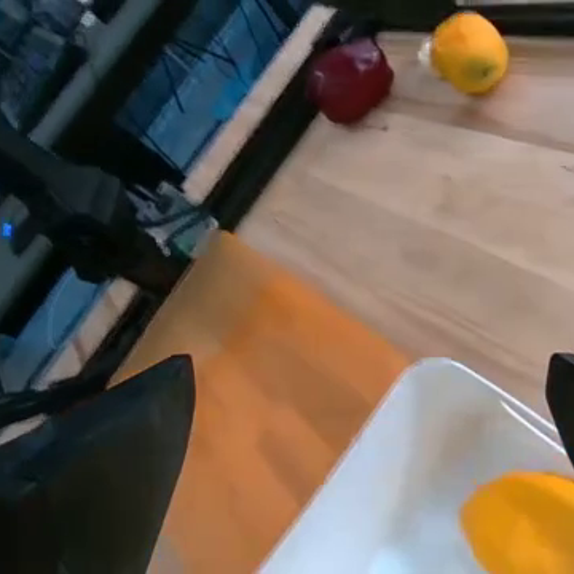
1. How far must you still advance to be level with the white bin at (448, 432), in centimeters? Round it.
14
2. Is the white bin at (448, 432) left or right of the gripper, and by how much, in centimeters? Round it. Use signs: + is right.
+5
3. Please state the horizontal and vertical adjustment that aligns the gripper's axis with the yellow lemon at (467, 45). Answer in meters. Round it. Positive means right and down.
[+0.09, -0.09]
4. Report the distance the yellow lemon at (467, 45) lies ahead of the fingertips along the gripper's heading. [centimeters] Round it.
35
